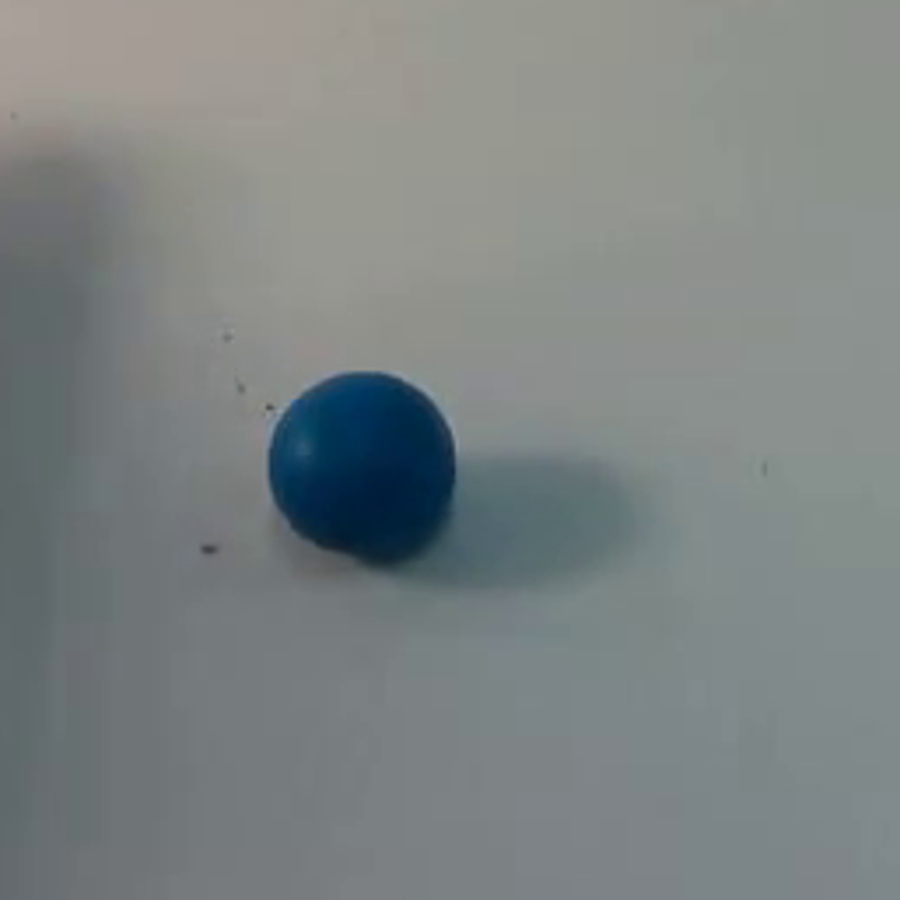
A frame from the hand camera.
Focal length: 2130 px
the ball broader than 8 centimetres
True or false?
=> False.
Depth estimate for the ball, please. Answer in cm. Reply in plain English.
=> In camera coordinates, the ball has a depth of 45.6 centimetres.
